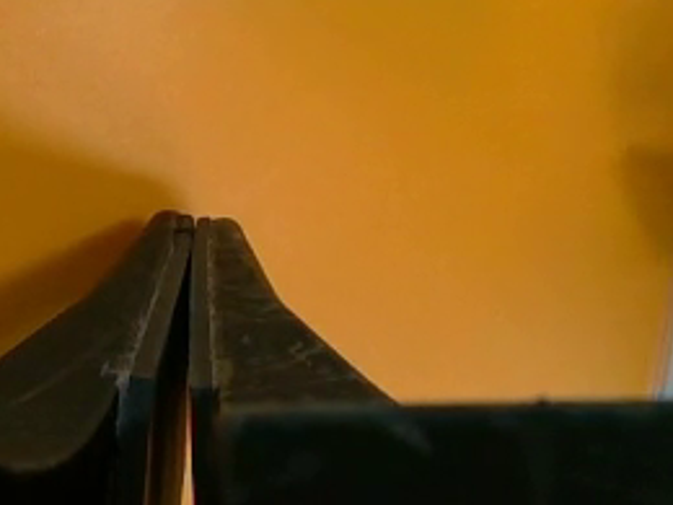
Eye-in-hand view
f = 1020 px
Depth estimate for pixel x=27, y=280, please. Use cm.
13.7 centimeters
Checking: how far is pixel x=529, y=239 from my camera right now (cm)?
22.0 centimeters
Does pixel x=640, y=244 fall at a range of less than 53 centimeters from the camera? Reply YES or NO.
YES
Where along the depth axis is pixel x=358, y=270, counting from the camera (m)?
0.184 meters
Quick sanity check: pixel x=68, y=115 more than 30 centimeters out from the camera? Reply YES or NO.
NO
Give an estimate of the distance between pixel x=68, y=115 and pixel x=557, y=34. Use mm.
117 millimeters
